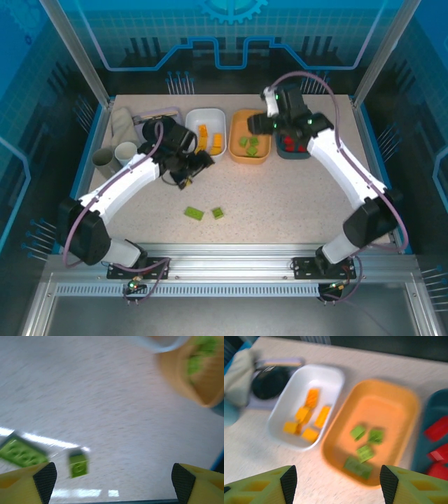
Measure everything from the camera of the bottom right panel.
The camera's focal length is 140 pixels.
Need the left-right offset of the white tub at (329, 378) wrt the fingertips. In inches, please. left by 1.0
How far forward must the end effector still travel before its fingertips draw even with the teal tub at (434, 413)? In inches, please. 10.0
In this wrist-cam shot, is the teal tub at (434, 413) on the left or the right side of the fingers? right
